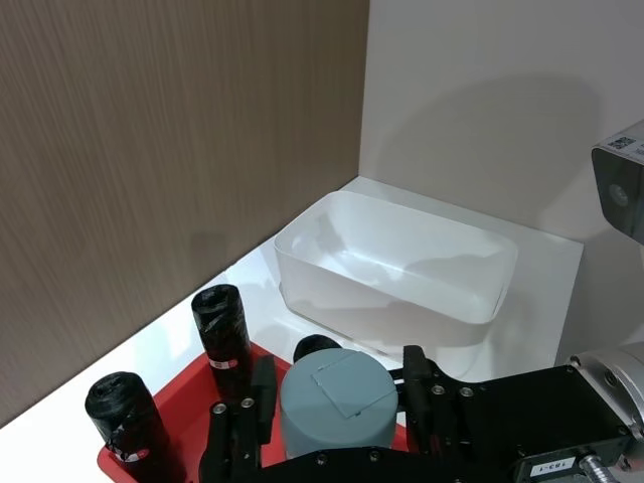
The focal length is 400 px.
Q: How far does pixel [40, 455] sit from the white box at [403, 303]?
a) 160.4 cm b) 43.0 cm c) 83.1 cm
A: b) 43.0 cm
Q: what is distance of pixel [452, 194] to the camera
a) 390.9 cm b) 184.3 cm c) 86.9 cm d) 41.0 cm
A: c) 86.9 cm
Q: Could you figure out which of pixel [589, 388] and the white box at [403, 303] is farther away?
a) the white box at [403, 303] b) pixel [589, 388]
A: a) the white box at [403, 303]
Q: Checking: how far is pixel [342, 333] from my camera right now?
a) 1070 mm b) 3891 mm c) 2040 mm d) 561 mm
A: d) 561 mm
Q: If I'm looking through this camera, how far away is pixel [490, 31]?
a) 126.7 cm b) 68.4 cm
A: b) 68.4 cm
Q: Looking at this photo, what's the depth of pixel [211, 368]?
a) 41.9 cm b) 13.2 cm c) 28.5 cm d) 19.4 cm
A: a) 41.9 cm
